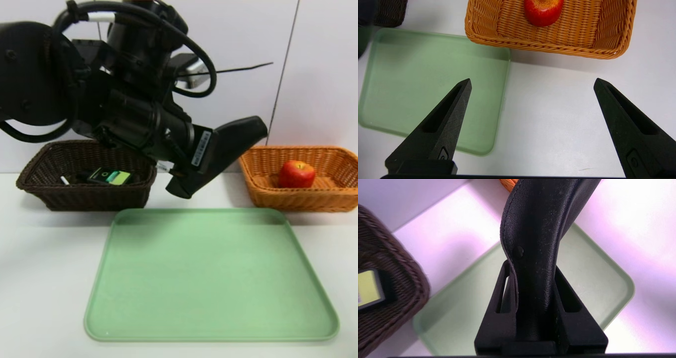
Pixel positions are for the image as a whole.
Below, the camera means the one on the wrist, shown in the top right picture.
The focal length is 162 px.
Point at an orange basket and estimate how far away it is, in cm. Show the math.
Pixel: (547, 47)
Edges: (465, 30), (632, 30)
Size in the image = 632 - 465 = 167 px
Actual size ~ 29.1 cm
Depth = focal length * actual size / size in the image = 162 * 29.1 / 167 = 28.2 cm
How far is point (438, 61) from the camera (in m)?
0.41
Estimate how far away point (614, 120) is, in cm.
8.7
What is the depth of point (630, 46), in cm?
35.0
